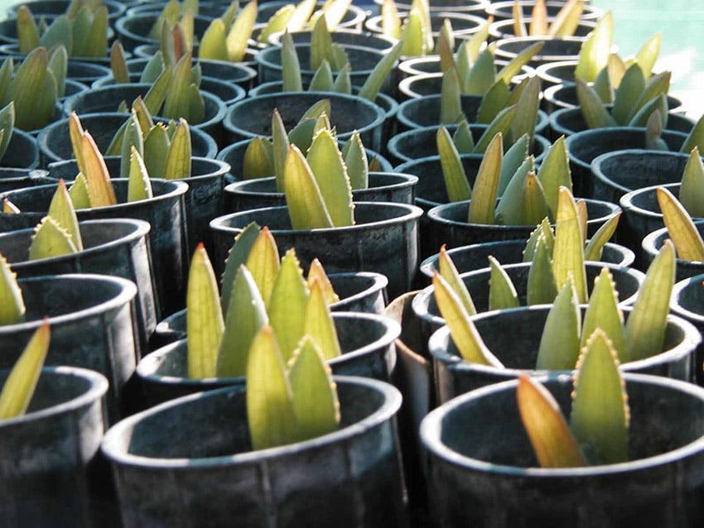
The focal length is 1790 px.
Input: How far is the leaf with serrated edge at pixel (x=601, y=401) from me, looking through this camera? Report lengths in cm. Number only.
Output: 60.5
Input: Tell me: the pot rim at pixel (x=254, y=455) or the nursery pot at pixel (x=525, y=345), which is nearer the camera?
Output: pot rim
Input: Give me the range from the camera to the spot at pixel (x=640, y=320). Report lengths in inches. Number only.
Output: 26.5
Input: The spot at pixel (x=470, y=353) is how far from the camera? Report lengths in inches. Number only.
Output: 26.1
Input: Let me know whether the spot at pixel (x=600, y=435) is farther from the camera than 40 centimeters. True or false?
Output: true
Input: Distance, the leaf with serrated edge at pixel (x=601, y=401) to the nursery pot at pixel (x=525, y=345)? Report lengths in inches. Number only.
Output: 4.2
